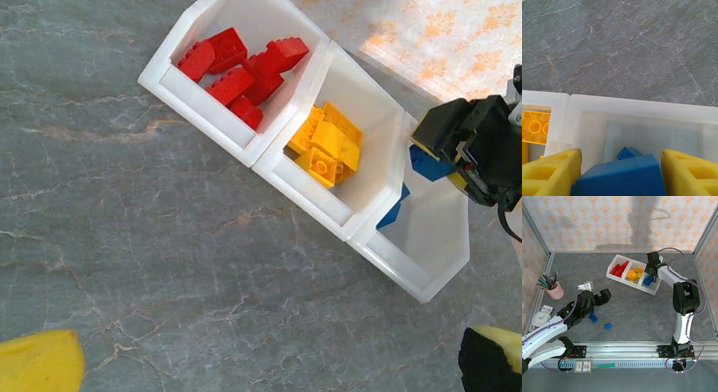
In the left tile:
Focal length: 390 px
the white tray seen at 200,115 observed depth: 13.1 in
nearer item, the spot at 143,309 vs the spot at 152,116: the spot at 143,309
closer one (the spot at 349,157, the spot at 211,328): the spot at 211,328
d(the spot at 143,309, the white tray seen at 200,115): 6.4 in
